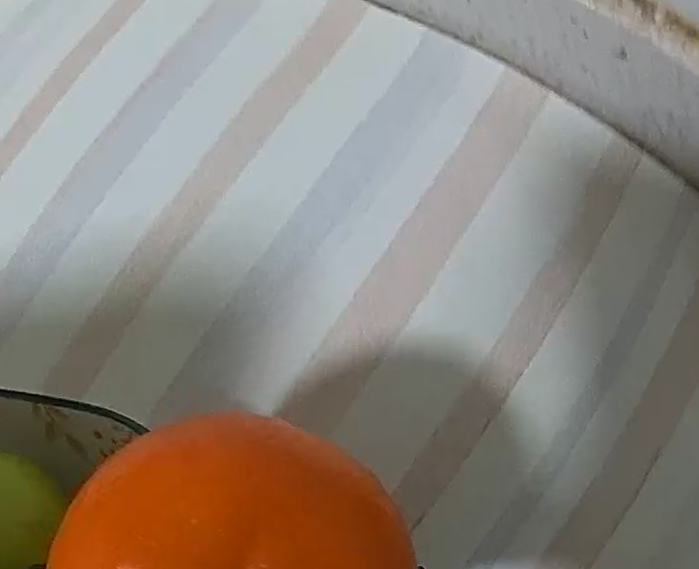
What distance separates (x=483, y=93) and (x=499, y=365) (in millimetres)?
86

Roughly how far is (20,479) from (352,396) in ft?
0.28

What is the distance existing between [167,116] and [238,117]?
0.02m

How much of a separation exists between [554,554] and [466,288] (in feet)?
0.25

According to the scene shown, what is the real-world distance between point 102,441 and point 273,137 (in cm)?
10.4

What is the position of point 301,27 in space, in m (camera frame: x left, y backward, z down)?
(0.012, -0.194, -0.090)

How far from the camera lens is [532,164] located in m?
0.17

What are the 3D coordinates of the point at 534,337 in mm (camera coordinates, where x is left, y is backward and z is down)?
(-51, -159, 13)

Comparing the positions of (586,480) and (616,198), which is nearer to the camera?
(586,480)

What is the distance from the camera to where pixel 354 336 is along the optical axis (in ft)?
0.53

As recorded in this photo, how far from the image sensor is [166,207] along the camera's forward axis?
0.18 m

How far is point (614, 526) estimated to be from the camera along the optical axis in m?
0.14

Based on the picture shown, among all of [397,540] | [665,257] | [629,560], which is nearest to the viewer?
[397,540]

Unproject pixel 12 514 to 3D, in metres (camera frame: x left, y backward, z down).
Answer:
(0.072, -0.106, 0.048)

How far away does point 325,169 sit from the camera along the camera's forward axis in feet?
0.58

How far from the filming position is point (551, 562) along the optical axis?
0.465ft

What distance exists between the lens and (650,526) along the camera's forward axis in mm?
143

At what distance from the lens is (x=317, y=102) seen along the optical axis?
184 mm

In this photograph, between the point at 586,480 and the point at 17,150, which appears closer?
the point at 586,480

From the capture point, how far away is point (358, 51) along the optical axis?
18.9 centimetres

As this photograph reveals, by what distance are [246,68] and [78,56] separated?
68 millimetres

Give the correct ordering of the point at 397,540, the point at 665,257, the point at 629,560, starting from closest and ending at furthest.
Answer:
1. the point at 397,540
2. the point at 629,560
3. the point at 665,257
